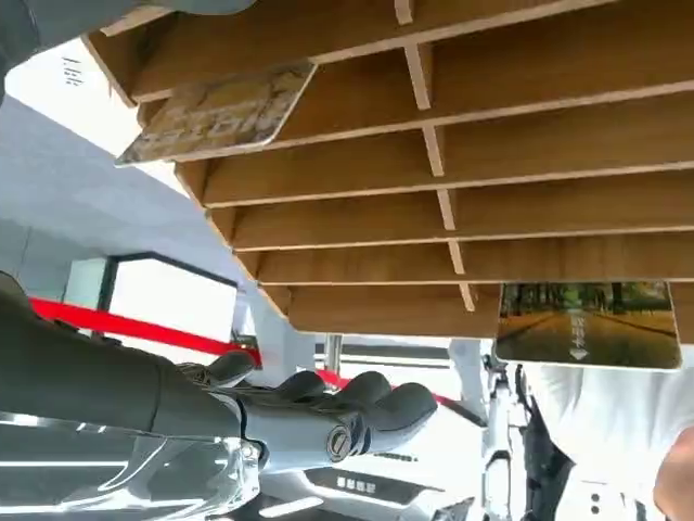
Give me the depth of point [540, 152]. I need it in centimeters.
14.6 cm
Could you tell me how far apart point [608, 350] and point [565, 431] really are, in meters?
0.763 m
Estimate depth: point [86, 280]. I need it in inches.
137.0 in
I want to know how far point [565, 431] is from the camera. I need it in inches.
32.1 in
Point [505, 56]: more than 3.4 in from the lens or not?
yes
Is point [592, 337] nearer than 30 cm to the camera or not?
yes
